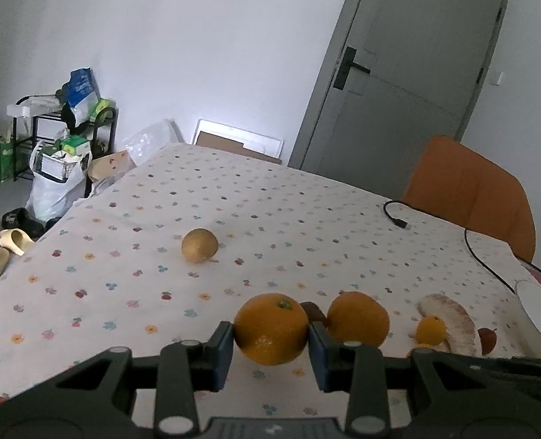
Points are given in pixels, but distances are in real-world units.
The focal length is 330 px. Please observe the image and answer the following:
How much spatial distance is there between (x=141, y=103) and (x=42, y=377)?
70.00 inches

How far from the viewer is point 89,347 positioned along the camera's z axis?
0.148m

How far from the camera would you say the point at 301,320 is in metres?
0.149

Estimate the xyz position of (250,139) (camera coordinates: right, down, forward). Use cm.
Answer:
(-10.6, -42.6, 169.9)

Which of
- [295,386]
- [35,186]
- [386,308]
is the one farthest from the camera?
[35,186]

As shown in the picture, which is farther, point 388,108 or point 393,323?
point 388,108

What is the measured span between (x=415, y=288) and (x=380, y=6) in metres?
1.648

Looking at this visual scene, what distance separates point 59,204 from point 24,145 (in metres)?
0.699

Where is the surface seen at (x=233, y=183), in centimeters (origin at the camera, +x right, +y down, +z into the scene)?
(-4.7, -4.6, 41.1)

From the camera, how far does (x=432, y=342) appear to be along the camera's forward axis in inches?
8.85

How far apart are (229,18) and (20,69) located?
4.504 feet

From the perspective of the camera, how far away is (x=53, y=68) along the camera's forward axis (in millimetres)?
1506

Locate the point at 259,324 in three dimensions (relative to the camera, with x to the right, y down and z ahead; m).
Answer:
(-0.005, 0.047, 0.143)

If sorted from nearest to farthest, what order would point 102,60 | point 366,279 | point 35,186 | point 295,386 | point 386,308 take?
point 295,386 → point 386,308 → point 366,279 → point 35,186 → point 102,60

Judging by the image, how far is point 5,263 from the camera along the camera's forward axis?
3.386ft

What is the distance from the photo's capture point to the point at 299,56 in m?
1.531

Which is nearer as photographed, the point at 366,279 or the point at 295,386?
the point at 295,386

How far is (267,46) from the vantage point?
4.955 ft

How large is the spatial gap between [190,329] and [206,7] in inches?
67.83

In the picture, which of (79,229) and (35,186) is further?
(35,186)

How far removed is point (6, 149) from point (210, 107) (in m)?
1.262

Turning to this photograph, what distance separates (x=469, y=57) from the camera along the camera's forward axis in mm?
1442

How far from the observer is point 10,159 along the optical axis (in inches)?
58.84
